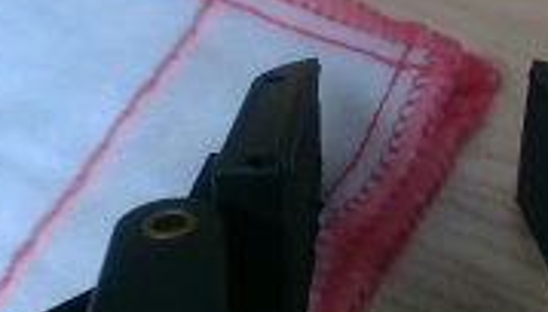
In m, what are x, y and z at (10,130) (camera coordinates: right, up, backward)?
(-0.047, 0.005, -0.127)

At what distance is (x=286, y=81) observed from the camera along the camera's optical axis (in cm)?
8.9

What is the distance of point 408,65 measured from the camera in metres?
0.119

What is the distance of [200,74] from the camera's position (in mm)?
124

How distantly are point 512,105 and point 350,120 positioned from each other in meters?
0.029

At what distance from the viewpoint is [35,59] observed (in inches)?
5.11

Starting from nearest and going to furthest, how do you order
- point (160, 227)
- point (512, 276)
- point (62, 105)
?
point (160, 227) < point (512, 276) < point (62, 105)

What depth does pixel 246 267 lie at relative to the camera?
75 mm

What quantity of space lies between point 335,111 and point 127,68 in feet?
0.131

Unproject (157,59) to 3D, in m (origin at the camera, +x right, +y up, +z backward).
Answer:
(-0.021, 0.018, -0.126)

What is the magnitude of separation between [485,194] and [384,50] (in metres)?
0.032

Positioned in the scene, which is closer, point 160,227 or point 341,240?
point 160,227

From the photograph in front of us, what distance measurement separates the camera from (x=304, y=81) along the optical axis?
0.291ft

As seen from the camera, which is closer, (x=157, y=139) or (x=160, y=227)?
(x=160, y=227)

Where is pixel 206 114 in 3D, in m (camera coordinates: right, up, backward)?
(-0.011, 0.007, -0.118)

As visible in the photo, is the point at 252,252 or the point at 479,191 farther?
the point at 479,191

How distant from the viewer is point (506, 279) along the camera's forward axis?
105 mm

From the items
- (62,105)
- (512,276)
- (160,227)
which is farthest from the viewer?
(62,105)

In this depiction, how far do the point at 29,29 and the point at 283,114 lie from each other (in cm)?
7.2

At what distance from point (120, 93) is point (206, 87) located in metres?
0.016

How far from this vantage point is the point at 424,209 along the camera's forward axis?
0.111 m

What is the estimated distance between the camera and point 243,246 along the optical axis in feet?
0.244
